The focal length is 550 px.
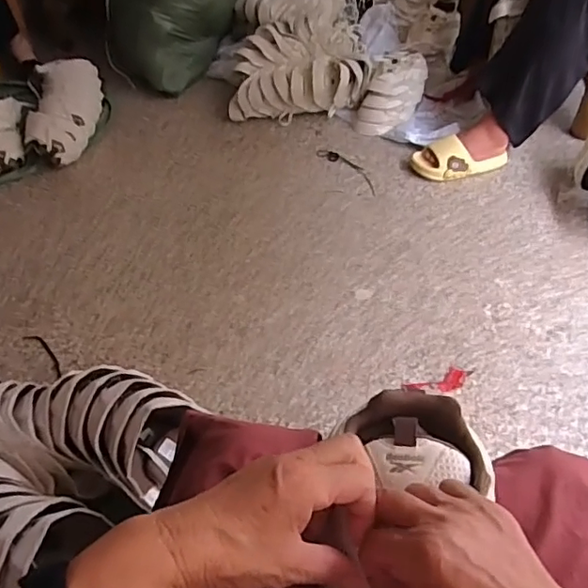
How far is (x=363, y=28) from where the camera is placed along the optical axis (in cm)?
175.6

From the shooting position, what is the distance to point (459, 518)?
296 mm

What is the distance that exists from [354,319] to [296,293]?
0.135 meters

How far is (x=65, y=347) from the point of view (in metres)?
1.028

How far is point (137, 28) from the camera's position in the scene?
5.203ft

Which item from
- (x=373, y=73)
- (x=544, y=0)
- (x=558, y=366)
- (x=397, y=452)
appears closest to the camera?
(x=397, y=452)

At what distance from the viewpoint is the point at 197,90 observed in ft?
5.537

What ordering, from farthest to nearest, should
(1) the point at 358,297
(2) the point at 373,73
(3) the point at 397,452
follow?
(2) the point at 373,73
(1) the point at 358,297
(3) the point at 397,452

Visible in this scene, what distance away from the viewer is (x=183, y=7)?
59.94 inches

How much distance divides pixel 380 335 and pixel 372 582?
71.6 centimetres

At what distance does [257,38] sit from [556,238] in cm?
98.3

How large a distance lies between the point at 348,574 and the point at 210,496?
10.1 cm

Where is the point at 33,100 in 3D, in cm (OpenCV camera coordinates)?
(-73.6, -54.5, 154.9)

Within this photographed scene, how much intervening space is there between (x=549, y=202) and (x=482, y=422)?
2.135ft

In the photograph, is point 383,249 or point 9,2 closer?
point 383,249

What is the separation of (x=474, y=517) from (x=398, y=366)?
2.285 feet

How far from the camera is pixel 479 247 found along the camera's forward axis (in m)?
1.203

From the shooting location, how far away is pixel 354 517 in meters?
0.334

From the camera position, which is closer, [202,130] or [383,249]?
[383,249]

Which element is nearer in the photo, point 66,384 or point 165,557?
point 165,557

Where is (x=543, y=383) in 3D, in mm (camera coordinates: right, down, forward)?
(438, 158, 965)

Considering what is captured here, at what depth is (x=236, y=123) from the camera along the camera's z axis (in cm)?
154.7

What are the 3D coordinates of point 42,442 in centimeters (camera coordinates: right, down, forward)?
(-35.2, 20.9, 76.9)
